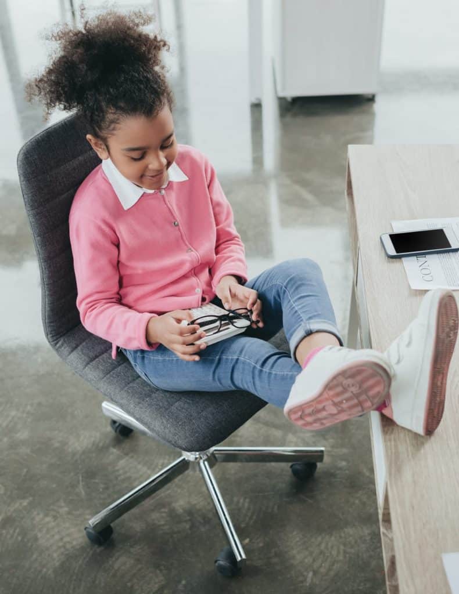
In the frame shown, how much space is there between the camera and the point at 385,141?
3.08 metres

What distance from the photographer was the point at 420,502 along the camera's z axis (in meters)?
0.87

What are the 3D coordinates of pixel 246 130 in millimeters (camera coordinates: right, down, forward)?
(86, -837, 3297)

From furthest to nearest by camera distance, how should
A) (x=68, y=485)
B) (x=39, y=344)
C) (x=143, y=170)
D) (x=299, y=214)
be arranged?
(x=299, y=214) > (x=39, y=344) > (x=68, y=485) > (x=143, y=170)

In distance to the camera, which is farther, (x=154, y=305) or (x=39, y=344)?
(x=39, y=344)

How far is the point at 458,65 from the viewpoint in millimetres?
3807

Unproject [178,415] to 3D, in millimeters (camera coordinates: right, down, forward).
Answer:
(-98, 227, 1256)

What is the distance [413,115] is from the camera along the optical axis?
3.31 m

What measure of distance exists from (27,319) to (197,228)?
1015 millimetres

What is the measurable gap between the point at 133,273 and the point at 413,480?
0.72 m

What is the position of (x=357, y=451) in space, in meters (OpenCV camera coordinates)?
(0.33, 0.40, 1.71)

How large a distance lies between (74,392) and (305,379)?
1.08 metres

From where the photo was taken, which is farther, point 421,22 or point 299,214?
point 421,22

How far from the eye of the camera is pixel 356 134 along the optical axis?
3162 mm

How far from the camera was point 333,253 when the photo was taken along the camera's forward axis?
2.41 metres

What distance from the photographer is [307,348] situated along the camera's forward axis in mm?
1168

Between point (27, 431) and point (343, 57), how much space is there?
2403mm

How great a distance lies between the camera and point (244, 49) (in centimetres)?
409

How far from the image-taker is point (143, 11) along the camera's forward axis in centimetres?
133

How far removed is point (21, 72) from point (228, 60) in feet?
4.18

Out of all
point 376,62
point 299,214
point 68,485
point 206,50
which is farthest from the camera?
point 206,50

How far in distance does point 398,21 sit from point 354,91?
140 cm

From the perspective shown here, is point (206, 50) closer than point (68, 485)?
No
